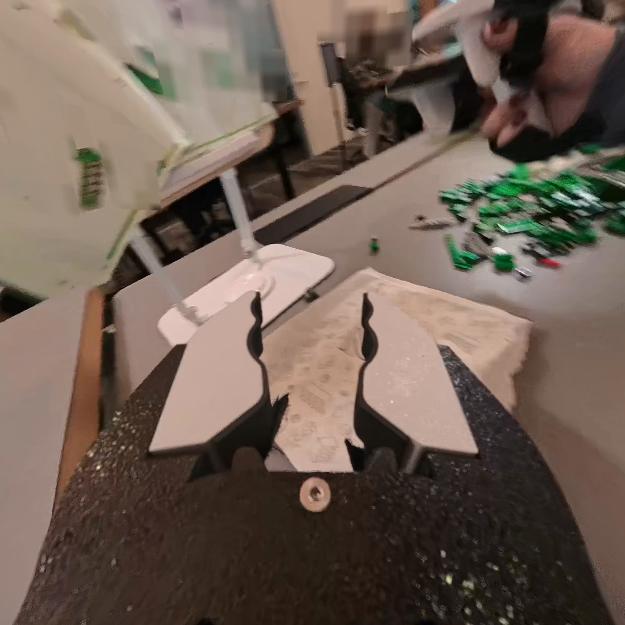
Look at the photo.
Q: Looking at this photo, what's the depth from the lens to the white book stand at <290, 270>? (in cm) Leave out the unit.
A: 37.8
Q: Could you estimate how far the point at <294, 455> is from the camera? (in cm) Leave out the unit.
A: 17.8
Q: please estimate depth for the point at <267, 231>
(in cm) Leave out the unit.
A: 51.8
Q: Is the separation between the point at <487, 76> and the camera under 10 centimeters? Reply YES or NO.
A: NO
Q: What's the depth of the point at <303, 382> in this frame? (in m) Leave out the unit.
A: 0.226
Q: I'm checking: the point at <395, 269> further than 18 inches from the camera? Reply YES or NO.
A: NO
